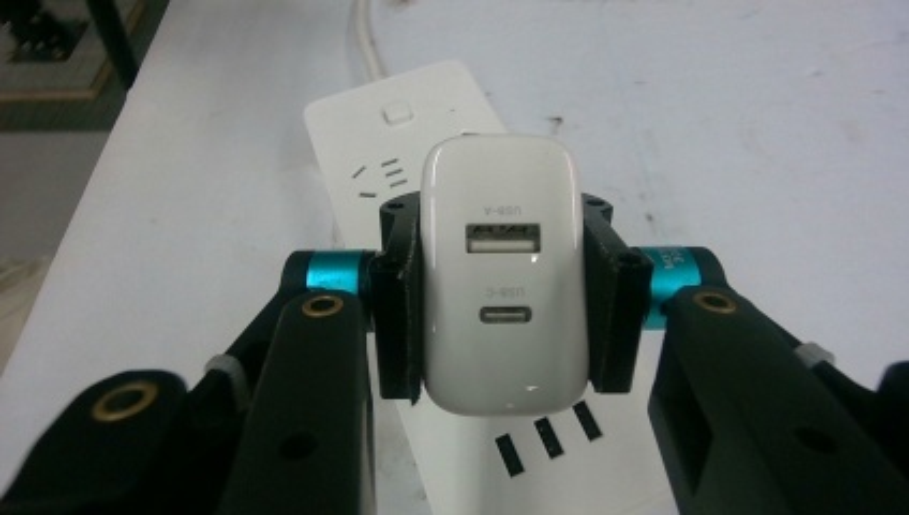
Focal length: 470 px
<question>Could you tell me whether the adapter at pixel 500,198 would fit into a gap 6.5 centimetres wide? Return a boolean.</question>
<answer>True</answer>
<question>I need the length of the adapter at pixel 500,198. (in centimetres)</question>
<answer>Best guess, 5.9 centimetres.</answer>
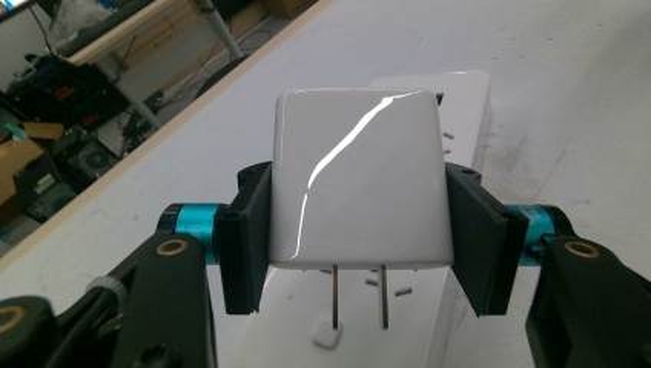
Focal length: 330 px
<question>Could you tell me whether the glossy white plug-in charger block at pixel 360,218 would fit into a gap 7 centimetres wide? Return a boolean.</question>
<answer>True</answer>
